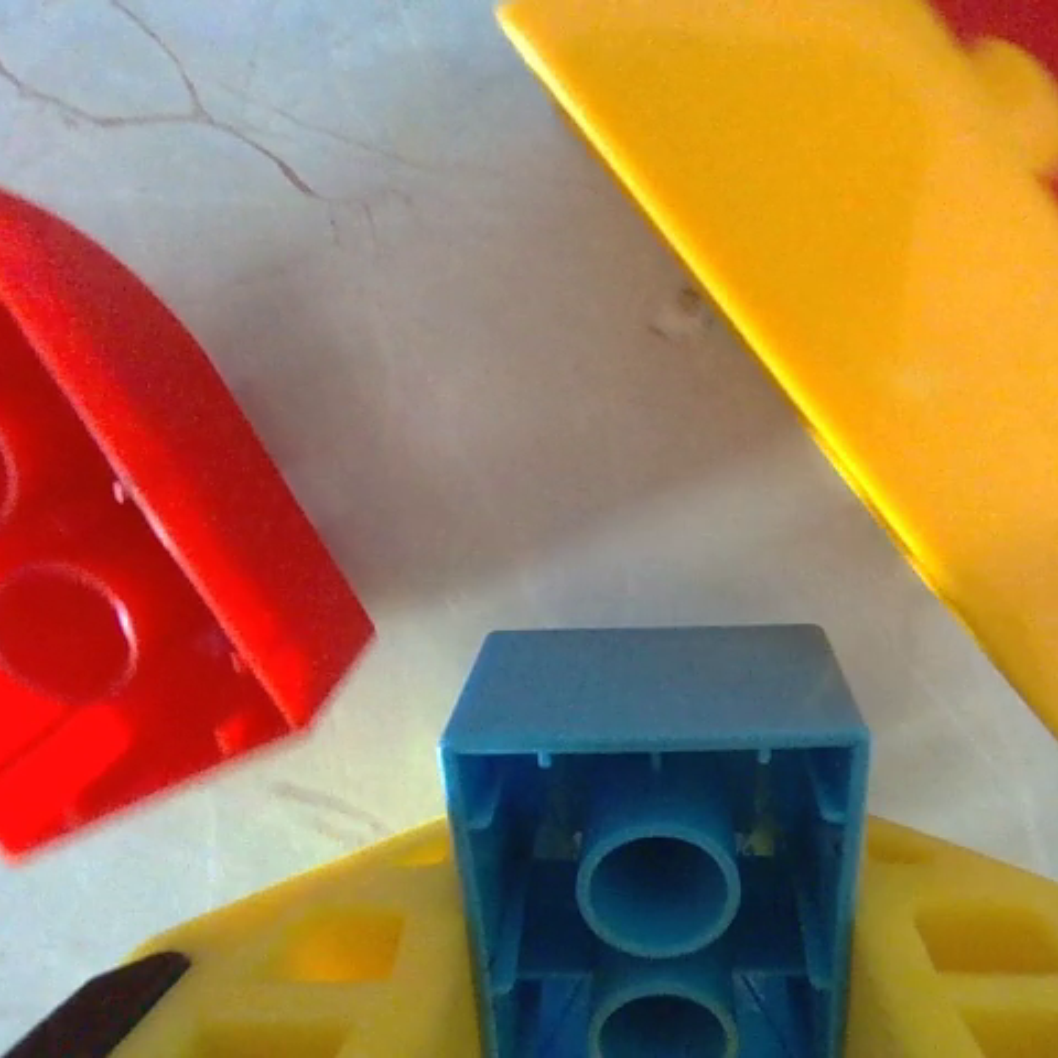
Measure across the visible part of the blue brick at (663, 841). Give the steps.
Actual span ≈ 3.1 cm
Endpoints: (457, 841), (860, 841)
Apparent span = 860 - 457 = 403 px
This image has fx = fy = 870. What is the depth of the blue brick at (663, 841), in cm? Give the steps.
Distance from the camera = focal length * actual span / apparent span = 870 * 3.1 / 403 = 6.7 cm
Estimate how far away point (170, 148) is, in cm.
7.9
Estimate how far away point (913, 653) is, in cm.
9.4
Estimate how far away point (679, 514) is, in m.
0.09
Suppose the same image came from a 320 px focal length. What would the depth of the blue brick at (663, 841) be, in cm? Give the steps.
Distance from the camera = focal length * actual span / apparent span = 320 * 3.1 / 403 = 2.5 cm
